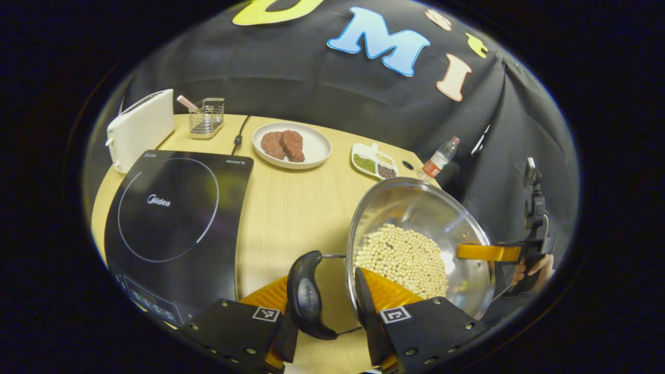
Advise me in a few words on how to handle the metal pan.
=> Hold its handle and keep it level.
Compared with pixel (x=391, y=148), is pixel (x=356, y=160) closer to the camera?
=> Yep
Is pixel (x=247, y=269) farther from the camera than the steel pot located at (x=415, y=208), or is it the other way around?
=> The steel pot located at (x=415, y=208)
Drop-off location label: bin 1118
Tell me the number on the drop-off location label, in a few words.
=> Bin 1118
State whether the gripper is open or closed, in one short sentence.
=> The gripper's jaws are partly open, on either side of a black handle.
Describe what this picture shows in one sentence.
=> A fisheye view of a wooden table with an induction cooktop, a plate of meat and a divided dish, while a gripper is at the black handle of a metal pan full of pale round pieces.
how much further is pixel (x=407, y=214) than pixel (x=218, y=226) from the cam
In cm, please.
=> 6.9 centimetres
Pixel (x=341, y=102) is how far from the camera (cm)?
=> 54.9 centimetres
